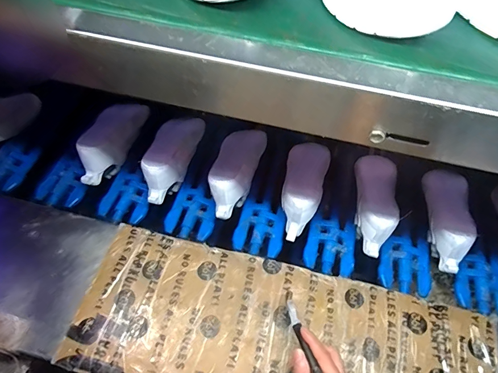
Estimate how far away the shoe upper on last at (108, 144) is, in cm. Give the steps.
Edge pixels: (128, 103), (84, 184)
Actual size ~ 19.5 cm
Size in pixels = sqrt((128 - 84)**2 + (184 - 103)**2) = 92 px
Focal length ~ 360 px
Distance = focal length * actual size / size in pixels = 360 * 19.5 / 92 = 76.3 cm
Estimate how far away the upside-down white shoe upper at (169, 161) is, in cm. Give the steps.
Edge pixels: (191, 118), (153, 204)
Actual size ~ 19.5 cm
Size in pixels = sqrt((191 - 153)**2 + (204 - 118)**2) = 94 px
Distance = focal length * actual size / size in pixels = 360 * 19.5 / 94 = 74.7 cm
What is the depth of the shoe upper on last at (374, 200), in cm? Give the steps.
Edge pixels: (375, 155), (376, 258)
Actual size ~ 20.1 cm
Size in pixels = sqrt((376 - 375)**2 + (258 - 155)**2) = 103 px
Distance = focal length * actual size / size in pixels = 360 * 20.1 / 103 = 70.3 cm
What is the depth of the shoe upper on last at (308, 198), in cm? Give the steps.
Edge pixels: (313, 142), (290, 241)
Actual size ~ 20.4 cm
Size in pixels = sqrt((313 - 290)**2 + (241 - 142)**2) = 102 px
Distance = focal length * actual size / size in pixels = 360 * 20.4 / 102 = 72.0 cm
